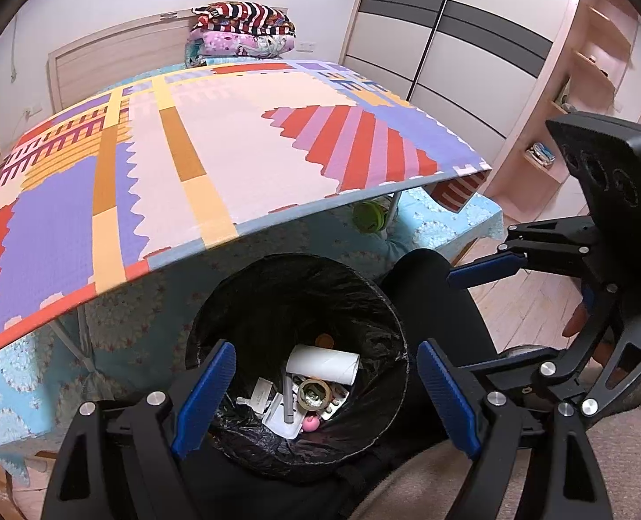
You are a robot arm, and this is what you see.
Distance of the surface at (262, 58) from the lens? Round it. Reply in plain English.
About 53 inches from the camera.
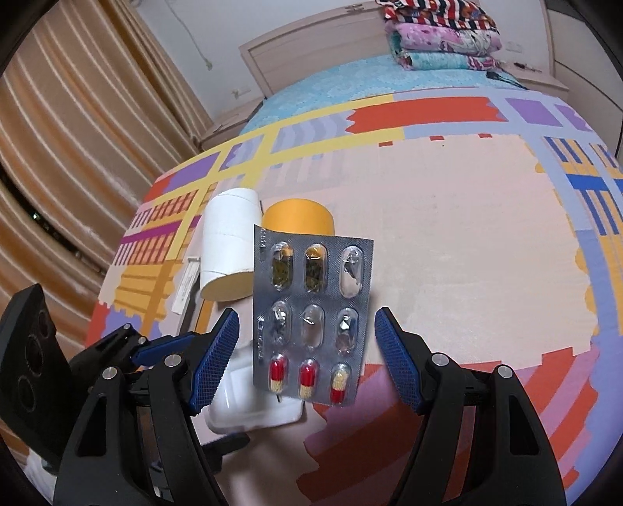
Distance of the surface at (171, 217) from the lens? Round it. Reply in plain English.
About 12 inches from the camera.
